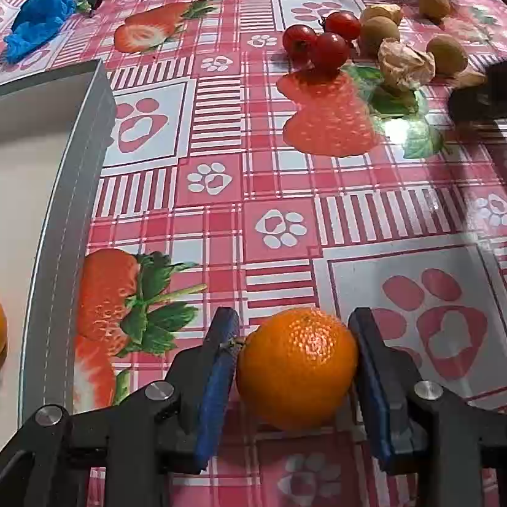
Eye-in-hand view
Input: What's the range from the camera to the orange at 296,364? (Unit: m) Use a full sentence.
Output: Relative to the camera, the orange at 296,364 sits at a depth of 0.087 metres.
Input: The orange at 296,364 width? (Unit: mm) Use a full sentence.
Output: The orange at 296,364 has a width of 29 millimetres.
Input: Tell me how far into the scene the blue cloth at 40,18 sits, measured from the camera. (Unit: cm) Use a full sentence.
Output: In this image, the depth of the blue cloth at 40,18 is roughly 26.2 centimetres.
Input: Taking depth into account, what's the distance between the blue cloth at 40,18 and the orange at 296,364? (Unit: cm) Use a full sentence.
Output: A straight line from the blue cloth at 40,18 to the orange at 296,364 would be 37.9 centimetres long.
